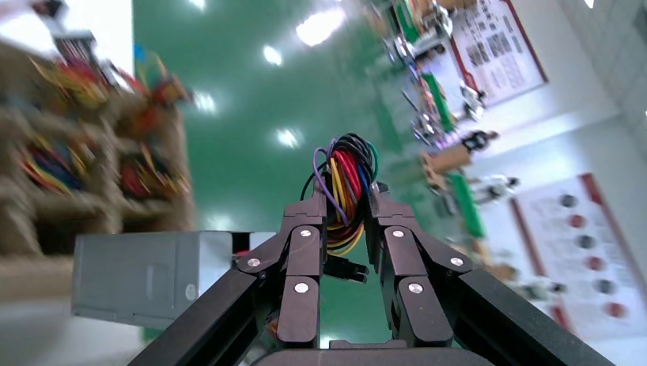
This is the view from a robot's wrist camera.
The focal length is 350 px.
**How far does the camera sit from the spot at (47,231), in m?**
Roughly 0.440 meters from the viewpoint.

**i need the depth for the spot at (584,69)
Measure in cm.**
That's 545.9 centimeters.

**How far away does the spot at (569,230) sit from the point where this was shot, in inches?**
The depth is 202.2 inches.

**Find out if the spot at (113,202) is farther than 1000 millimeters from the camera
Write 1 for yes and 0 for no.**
0

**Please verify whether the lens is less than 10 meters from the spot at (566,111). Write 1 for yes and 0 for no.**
1

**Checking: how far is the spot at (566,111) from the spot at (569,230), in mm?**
About 1891 millimeters, straight-line.

